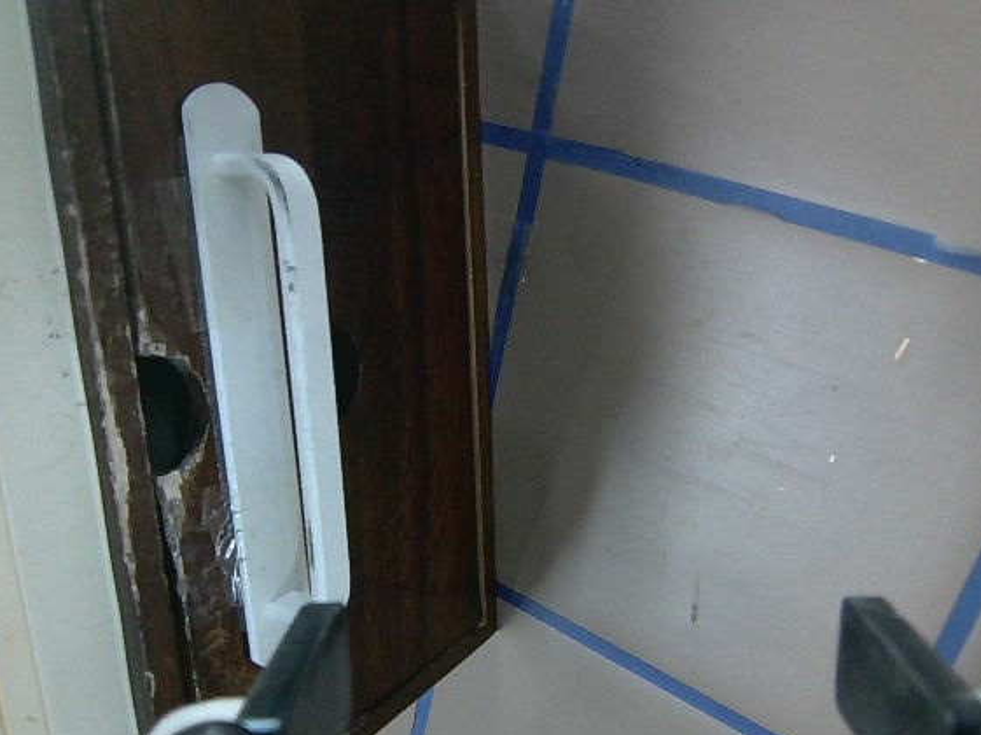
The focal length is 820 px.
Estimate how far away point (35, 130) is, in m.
0.219
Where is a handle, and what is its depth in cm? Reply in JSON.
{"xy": [285, 508], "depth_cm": 29.1}
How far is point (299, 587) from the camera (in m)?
0.300
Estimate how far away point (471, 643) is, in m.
0.439
